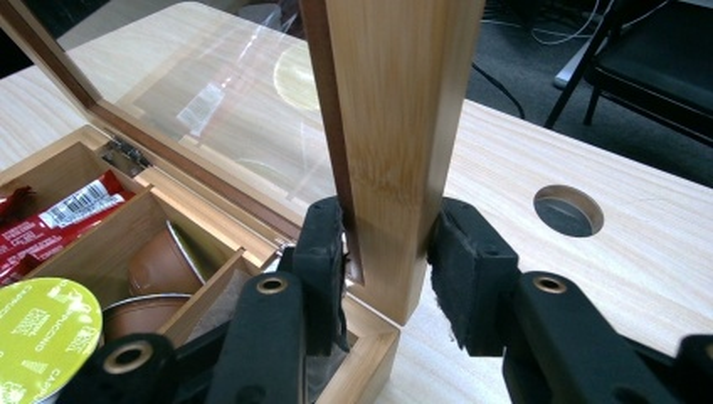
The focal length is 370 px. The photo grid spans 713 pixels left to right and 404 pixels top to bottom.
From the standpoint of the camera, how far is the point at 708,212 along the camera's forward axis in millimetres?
273

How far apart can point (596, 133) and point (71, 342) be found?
1.49 m

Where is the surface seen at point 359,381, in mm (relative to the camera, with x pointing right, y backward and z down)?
(1, -134, 66)

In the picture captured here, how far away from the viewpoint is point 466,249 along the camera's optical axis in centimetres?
7.6

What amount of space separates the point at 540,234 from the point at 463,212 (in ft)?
0.66

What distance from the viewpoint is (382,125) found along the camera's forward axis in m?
0.07

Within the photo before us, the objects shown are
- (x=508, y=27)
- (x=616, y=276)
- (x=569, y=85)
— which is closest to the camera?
(x=616, y=276)

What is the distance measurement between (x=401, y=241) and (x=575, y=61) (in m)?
1.71

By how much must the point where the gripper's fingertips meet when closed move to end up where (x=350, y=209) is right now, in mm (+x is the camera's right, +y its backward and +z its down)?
(-10, 22, -5)

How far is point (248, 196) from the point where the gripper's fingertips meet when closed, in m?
0.09

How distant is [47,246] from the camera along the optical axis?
0.18m

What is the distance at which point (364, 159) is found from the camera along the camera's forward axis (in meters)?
0.08

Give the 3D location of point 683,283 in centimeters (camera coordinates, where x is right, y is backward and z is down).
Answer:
(21.4, -23.7, 5.4)

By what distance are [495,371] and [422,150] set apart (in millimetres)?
184

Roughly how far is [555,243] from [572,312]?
22.4cm

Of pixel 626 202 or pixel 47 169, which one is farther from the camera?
pixel 626 202

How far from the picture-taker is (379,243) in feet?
0.31

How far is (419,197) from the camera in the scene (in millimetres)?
76

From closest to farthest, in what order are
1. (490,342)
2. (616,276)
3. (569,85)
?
(490,342) → (616,276) → (569,85)

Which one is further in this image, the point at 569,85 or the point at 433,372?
the point at 569,85

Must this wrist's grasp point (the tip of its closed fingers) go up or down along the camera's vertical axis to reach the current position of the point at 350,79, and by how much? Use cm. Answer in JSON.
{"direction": "up", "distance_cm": 2.8}

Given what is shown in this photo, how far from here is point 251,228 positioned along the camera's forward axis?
0.576 ft

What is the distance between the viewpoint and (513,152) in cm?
31.5

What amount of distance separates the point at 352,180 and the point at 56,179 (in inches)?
8.74

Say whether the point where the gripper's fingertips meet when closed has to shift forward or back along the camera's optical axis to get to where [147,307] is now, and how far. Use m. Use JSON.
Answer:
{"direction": "forward", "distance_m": 0.056}

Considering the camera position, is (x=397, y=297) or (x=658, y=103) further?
(x=658, y=103)

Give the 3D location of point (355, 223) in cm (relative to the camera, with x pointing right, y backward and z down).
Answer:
(0.0, -9.3, 0.5)
